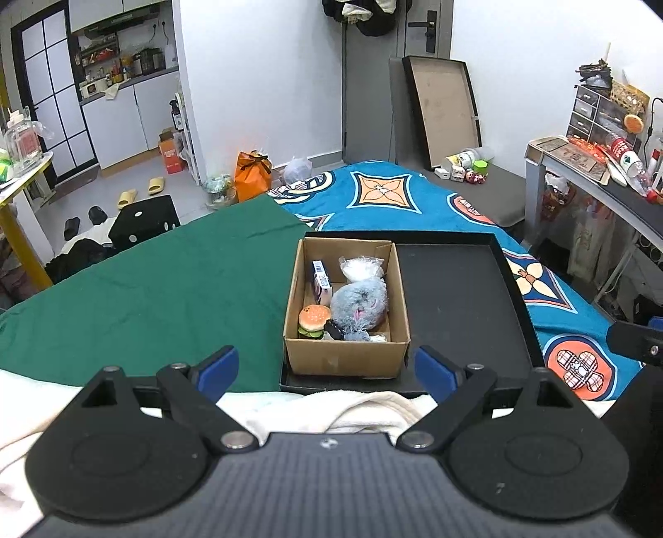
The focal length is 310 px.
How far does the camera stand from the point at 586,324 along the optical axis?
424mm

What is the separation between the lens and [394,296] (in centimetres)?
42.7

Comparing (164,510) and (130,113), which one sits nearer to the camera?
(164,510)

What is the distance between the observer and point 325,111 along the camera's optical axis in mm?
1629

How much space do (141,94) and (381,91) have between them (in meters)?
1.859

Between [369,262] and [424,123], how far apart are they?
0.662m

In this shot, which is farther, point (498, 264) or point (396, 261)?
point (498, 264)

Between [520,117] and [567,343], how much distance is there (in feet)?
2.692

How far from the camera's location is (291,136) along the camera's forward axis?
1.612m

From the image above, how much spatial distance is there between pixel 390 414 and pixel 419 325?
18.1 cm

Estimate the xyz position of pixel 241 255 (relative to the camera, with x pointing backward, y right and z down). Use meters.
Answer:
(-0.605, -0.174, -0.041)

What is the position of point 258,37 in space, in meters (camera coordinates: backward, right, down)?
(-1.151, -0.337, -1.174)

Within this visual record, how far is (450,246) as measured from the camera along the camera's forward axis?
23.13 inches

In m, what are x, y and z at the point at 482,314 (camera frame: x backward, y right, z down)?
(-0.472, 0.261, 0.066)

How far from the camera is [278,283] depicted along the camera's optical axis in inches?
21.51

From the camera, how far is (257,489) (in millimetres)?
44

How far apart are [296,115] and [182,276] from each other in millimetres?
1330

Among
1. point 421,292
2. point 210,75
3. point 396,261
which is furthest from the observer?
point 210,75

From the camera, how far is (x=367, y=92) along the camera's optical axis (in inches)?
56.54

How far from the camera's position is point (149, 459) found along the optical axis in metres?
0.046

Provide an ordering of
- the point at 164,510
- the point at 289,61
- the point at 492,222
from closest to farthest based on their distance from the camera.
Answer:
1. the point at 164,510
2. the point at 492,222
3. the point at 289,61

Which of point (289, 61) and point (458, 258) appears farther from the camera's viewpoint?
point (289, 61)

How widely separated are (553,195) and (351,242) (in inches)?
27.59
